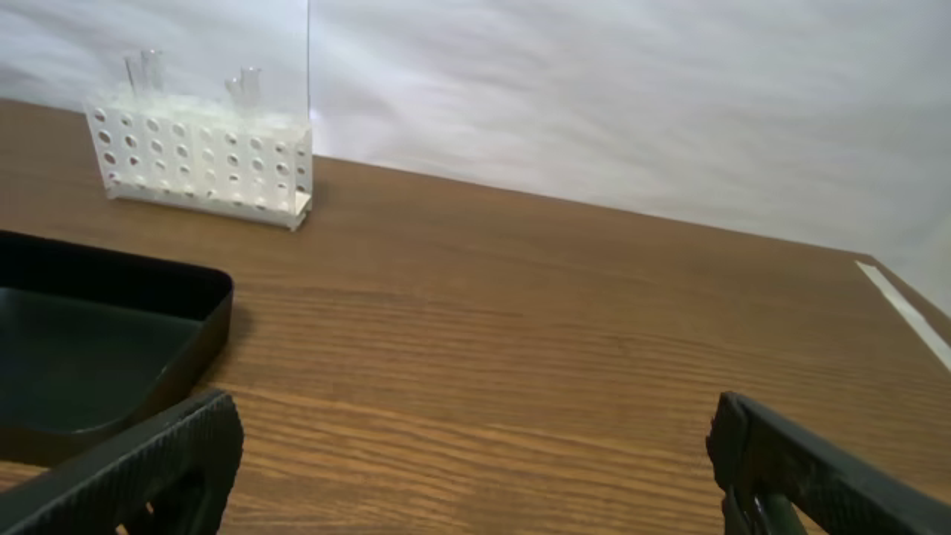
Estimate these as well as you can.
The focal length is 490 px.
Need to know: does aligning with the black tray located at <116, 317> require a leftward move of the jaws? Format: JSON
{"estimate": true}
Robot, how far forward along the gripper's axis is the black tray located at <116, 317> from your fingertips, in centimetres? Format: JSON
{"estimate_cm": 19}
